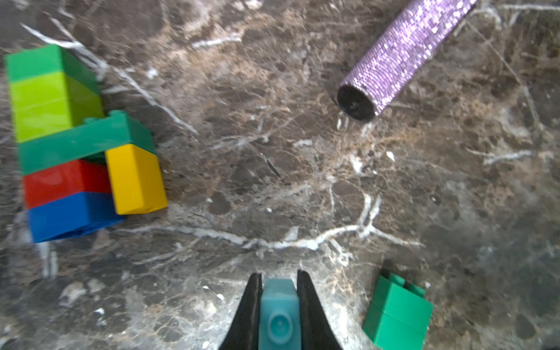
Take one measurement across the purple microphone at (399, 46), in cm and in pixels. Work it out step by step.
Physical size ≈ 3.7 cm
Edges: (383, 33), (421, 65)
Apparent size = sqrt((421 - 383)^2 + (65 - 33)^2) = 50 px
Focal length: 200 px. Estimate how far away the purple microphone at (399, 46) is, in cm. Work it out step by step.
Depth = focal length * physical size / apparent size = 200 * 3.7 / 50 = 14.8 cm
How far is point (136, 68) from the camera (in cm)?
16.4
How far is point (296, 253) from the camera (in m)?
0.148
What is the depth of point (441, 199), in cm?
16.3
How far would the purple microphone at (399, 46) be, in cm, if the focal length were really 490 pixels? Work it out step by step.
Depth = focal length * physical size / apparent size = 490 * 3.7 / 50 = 36.3 cm
